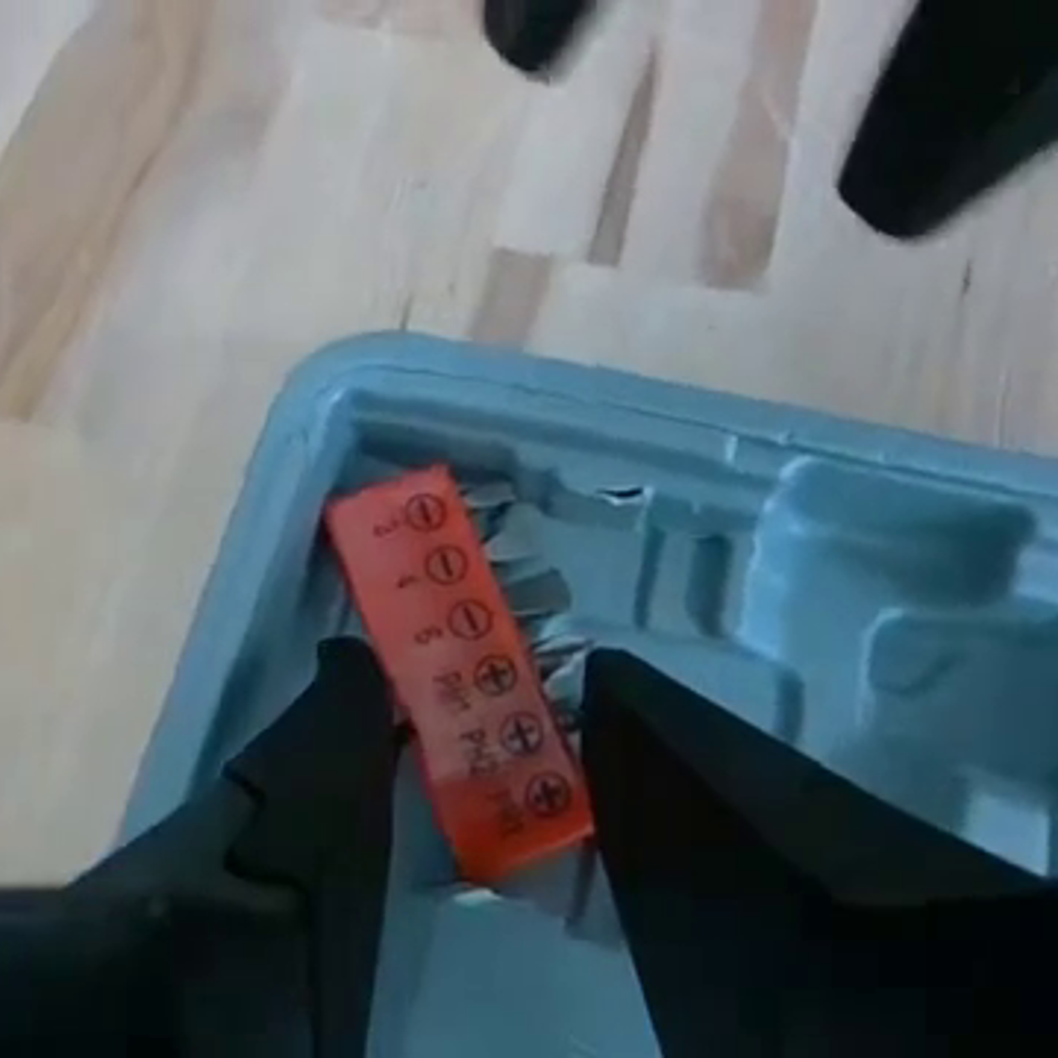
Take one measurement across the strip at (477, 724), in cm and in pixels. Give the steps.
Actual size: about 4.9 cm
Edge pixels: (374, 482), (537, 863)
Apparent size = sqrt((537 - 374)^2 + (863 - 482)^2) = 414 px
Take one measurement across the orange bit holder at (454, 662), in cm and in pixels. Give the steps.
Actual size: about 4.8 cm
Edge pixels: (379, 484), (537, 863)
Apparent size = sqrt((537 - 379)^2 + (863 - 484)^2) = 411 px
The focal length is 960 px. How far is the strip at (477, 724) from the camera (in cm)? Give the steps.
Depth = focal length * actual size / apparent size = 960 * 4.9 / 414 = 11.4 cm
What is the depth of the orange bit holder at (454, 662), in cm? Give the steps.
Depth = focal length * actual size / apparent size = 960 * 4.8 / 411 = 11.2 cm
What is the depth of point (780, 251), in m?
0.149
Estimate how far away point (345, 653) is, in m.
0.102
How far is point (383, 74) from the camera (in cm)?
16.9
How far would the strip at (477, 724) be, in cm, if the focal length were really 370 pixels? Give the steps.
Depth = focal length * actual size / apparent size = 370 * 4.9 / 414 = 4.4 cm
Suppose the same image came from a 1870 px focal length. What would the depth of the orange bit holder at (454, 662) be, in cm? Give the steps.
Depth = focal length * actual size / apparent size = 1870 * 4.8 / 411 = 21.8 cm
